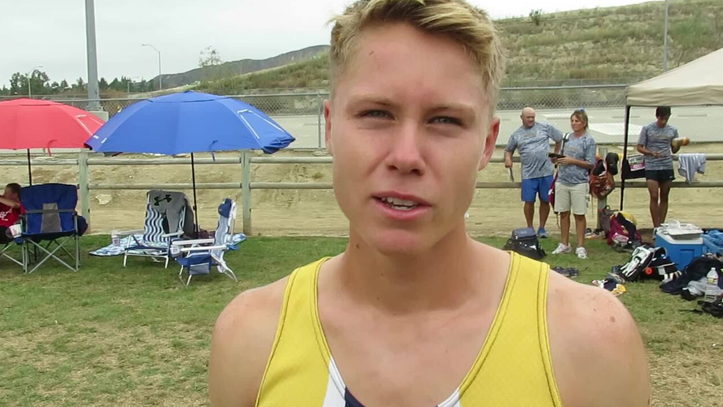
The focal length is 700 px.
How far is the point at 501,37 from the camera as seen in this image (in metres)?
1.15

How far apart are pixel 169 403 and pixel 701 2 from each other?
190 feet

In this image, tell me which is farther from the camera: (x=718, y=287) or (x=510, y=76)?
(x=510, y=76)

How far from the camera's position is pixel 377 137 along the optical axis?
3.46 ft

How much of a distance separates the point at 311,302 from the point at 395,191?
346 mm

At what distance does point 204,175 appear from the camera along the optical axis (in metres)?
15.6

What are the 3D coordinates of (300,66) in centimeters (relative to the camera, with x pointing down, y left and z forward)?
(-771, 346, 3936)

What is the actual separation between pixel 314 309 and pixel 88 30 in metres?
15.2

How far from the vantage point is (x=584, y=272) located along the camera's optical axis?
7.38 m

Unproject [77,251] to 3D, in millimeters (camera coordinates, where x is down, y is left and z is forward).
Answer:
(562, 3316, 8136)

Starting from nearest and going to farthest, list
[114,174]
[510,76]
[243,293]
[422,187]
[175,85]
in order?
[422,187]
[243,293]
[114,174]
[510,76]
[175,85]

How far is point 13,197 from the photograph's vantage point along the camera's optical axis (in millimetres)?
8673

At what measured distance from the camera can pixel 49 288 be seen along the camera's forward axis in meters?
7.23

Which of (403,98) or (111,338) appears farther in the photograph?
(111,338)

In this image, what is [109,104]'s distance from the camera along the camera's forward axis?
23.9 m

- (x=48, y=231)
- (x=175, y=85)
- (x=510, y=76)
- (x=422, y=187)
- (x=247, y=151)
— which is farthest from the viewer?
(x=175, y=85)

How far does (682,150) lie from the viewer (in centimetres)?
1515

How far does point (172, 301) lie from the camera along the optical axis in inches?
260

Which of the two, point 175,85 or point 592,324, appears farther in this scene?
point 175,85

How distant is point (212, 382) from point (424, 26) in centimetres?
73

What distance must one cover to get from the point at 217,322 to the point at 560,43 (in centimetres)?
4421

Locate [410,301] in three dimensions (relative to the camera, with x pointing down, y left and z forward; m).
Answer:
(0.17, -0.08, 1.20)

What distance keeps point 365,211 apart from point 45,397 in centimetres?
410
